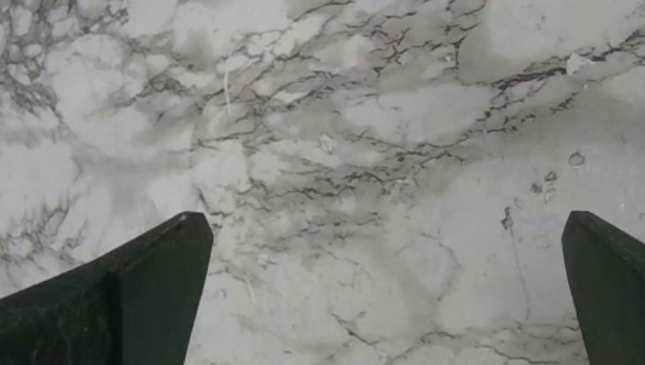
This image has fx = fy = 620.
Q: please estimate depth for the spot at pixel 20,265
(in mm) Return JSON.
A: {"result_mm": 468}
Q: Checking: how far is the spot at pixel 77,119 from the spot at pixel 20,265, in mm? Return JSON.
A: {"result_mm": 114}
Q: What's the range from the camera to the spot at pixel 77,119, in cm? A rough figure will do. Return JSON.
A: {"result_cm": 44}
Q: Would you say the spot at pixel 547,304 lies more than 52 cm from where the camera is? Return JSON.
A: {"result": false}
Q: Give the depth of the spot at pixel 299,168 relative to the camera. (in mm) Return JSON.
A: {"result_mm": 311}
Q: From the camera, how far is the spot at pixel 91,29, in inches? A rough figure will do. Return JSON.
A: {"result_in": 17}
